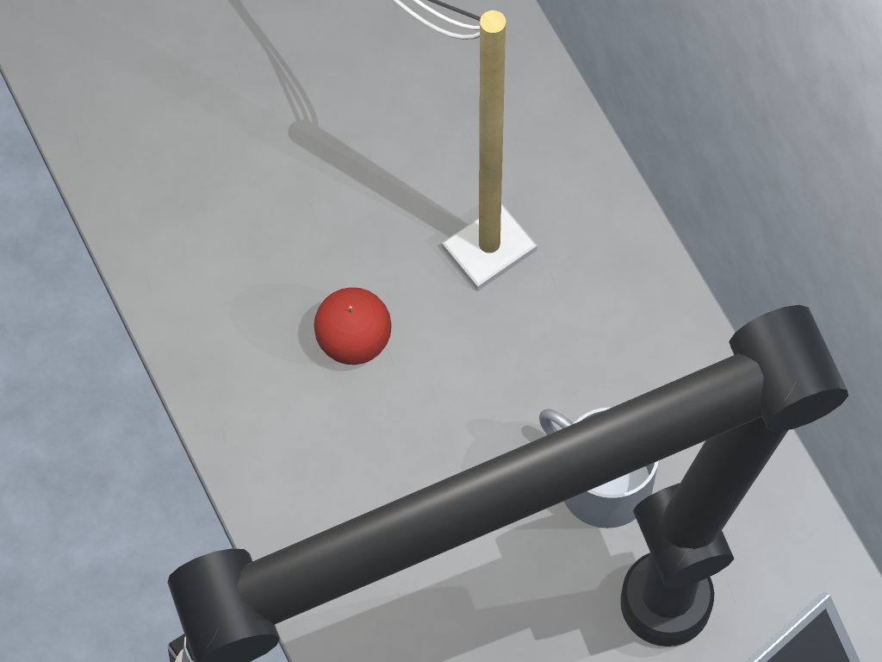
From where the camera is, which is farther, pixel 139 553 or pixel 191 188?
pixel 139 553

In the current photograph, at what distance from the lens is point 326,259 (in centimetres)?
228.8

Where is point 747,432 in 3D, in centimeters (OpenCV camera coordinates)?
(22.3, 7.4, 173.6)

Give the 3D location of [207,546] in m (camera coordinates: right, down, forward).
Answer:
(-0.287, 0.265, 2.924)

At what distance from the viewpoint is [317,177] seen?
232.3 centimetres

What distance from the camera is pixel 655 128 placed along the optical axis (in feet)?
9.386

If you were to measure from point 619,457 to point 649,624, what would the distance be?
1.545 ft

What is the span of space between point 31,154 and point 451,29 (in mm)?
936

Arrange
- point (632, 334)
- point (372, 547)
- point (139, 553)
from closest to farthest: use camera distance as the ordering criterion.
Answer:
point (372, 547) < point (632, 334) < point (139, 553)

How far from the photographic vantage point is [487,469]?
1683 millimetres

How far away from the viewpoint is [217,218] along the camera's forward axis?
90.82 inches

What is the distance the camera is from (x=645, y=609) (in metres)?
2.111

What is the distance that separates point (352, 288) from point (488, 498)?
0.577m

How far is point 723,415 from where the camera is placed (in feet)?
5.470

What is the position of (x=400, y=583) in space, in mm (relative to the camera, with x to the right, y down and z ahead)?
(-36, 229, 2159)

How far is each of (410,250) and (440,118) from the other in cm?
14.6

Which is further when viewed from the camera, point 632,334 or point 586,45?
point 586,45

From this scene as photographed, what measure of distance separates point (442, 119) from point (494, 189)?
0.218 meters

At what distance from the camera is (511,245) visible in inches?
89.58

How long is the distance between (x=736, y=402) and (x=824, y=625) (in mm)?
396

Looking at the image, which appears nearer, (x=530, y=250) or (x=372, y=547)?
(x=372, y=547)

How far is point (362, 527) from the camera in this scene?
168.5cm

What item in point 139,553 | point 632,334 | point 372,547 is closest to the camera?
point 372,547
